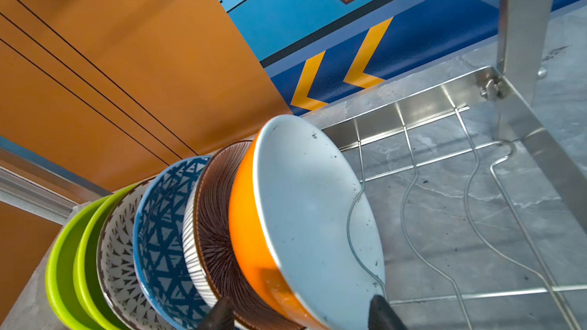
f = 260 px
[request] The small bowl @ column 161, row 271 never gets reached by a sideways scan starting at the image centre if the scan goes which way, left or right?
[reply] right
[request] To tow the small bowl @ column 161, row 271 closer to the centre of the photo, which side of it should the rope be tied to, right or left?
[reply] right
